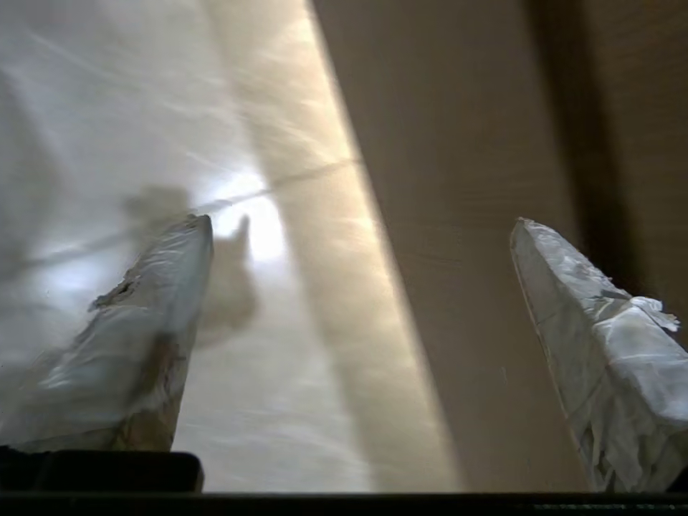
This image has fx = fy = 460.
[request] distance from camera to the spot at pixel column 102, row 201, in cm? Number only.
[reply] 50
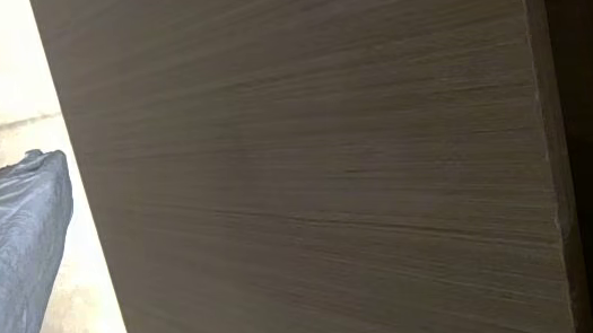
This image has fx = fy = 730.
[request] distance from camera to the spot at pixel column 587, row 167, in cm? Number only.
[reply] 13
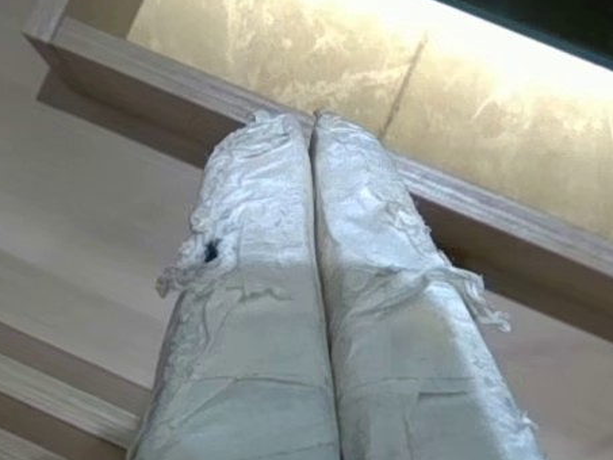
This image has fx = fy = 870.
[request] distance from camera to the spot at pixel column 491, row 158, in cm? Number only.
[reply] 54
